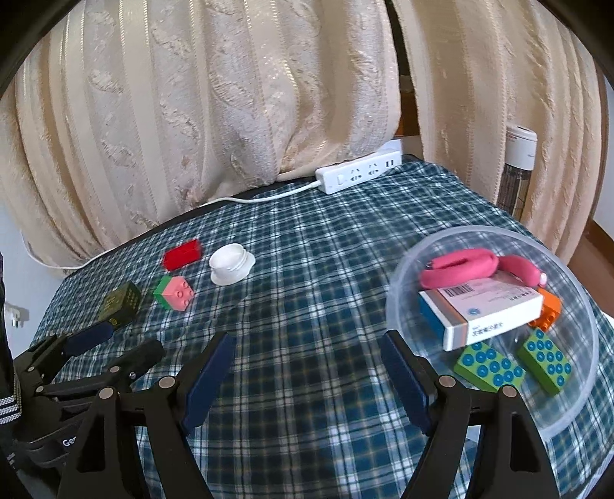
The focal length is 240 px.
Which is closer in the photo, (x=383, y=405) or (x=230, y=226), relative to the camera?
(x=383, y=405)

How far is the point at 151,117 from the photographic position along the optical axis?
335 mm

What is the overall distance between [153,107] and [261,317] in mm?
479

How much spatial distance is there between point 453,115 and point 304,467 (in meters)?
0.641

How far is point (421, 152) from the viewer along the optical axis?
46.7 centimetres

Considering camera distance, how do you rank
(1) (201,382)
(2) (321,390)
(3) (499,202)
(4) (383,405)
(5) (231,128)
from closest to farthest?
(1) (201,382), (4) (383,405), (2) (321,390), (5) (231,128), (3) (499,202)

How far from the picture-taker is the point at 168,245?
410 millimetres

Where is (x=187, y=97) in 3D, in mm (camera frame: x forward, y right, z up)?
(328, -239, 342)

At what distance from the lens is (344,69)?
28.4cm

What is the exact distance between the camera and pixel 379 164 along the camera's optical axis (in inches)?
16.23

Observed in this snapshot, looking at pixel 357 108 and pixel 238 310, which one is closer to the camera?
pixel 238 310

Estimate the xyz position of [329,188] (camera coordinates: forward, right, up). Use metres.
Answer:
(0.401, 0.036, 0.145)

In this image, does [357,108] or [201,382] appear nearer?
[201,382]

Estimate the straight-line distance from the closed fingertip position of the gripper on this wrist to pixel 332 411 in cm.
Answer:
7.3

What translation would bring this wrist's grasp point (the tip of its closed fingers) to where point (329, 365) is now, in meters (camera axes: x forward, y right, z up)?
(0.052, 0.016, -0.041)

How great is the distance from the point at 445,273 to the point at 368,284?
0.259ft

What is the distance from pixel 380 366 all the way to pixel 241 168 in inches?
16.66

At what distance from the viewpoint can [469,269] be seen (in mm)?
171

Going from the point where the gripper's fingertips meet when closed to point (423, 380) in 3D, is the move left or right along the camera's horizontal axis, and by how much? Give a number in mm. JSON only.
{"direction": "right", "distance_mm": 40}

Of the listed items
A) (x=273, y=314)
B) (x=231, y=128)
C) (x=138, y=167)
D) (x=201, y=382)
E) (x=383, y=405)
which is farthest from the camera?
(x=138, y=167)

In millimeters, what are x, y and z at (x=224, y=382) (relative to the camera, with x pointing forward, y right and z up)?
(186, -76, -100)

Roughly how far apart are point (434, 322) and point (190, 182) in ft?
1.698

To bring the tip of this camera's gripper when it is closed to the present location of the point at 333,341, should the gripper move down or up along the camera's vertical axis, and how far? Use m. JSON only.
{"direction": "down", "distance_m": 0.025}

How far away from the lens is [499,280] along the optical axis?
0.161 metres

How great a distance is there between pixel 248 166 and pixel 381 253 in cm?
31.1

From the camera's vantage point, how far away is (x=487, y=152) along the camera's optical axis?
357 millimetres

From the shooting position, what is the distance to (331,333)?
205 mm
